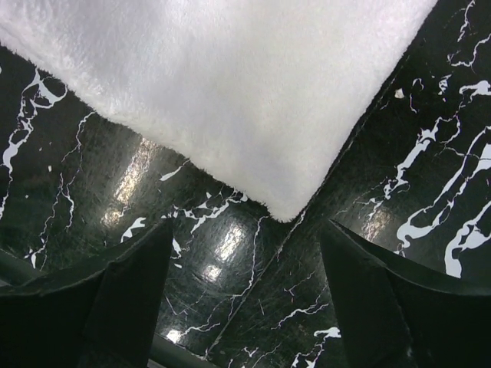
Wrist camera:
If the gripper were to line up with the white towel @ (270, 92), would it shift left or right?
right
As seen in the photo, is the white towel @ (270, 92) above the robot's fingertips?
Yep.
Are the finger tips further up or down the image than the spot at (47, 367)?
Up.
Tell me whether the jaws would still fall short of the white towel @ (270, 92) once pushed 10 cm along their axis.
Nope.
